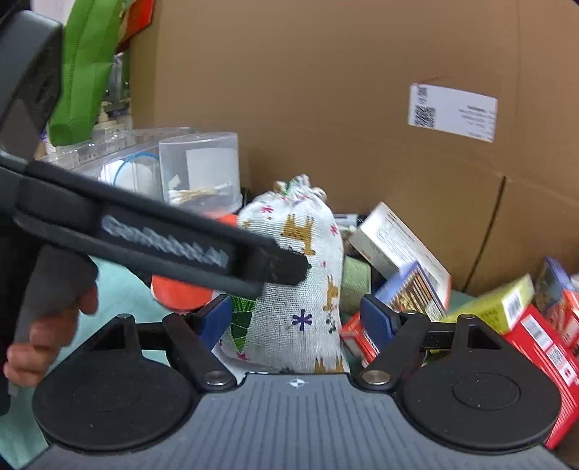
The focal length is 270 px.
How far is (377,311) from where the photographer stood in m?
0.114

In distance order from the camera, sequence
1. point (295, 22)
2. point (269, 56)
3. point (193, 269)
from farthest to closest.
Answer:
point (269, 56)
point (295, 22)
point (193, 269)

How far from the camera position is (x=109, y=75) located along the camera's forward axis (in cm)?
39.4

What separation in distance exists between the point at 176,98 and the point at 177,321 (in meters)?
0.413

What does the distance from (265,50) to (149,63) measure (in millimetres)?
290

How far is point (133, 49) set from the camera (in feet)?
1.288

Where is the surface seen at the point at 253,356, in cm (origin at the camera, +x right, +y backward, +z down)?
(-2.6, -15.0, 7.4)

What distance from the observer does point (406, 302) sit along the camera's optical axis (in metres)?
0.174

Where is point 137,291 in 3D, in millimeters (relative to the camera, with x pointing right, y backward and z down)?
(-154, -225, 56)

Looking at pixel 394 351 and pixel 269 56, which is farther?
pixel 269 56

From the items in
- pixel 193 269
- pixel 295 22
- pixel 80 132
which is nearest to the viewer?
pixel 193 269

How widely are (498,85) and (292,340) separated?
254mm

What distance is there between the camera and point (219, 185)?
0.974 feet

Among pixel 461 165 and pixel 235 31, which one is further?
pixel 235 31

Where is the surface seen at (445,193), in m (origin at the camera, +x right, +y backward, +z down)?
(0.139, -0.226, -0.038)

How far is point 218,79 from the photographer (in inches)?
12.23

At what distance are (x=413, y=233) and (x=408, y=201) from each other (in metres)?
0.034

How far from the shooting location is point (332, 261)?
0.547ft

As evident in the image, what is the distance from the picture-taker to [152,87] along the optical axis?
39.8cm

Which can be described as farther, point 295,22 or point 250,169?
point 250,169

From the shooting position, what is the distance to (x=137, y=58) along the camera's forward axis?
39.7 centimetres

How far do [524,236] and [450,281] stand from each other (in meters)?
0.093

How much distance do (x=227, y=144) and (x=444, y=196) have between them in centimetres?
22.4
